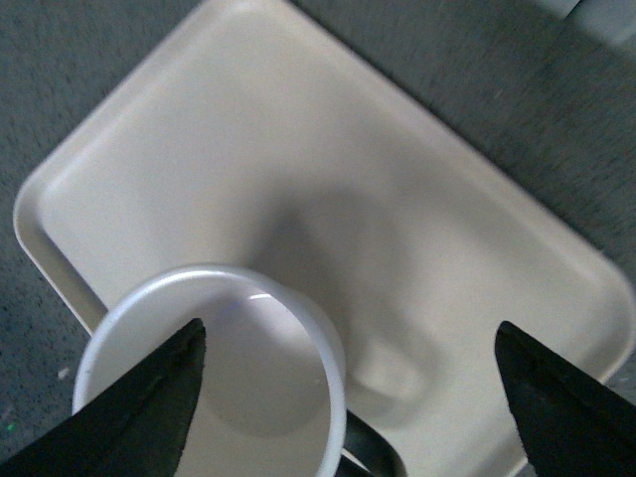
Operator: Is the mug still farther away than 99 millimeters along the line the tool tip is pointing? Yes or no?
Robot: no
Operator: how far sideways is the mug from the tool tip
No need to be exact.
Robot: Close to 32 millimeters left.
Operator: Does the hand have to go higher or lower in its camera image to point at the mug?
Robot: It's down.
